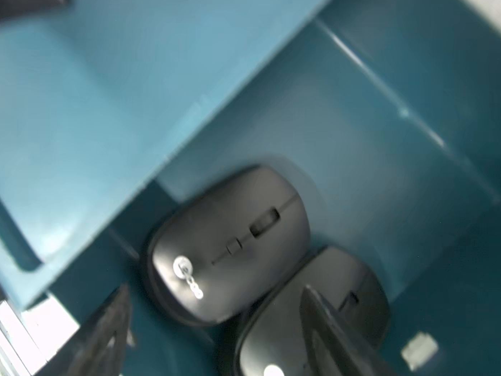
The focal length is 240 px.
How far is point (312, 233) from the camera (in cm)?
17.5
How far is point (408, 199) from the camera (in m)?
0.17
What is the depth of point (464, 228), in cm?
17.1
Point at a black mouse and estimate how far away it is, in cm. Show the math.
Pixel: (222, 251)
Opposite edges: (154, 301), (298, 195)
Span in the image = √((298 - 154)² + (301 - 195)²) = 179 px
True span ≈ 10.3 cm
Depth = focal length · true span / span in the image = 240 · 10.3 / 179 = 13.8 cm
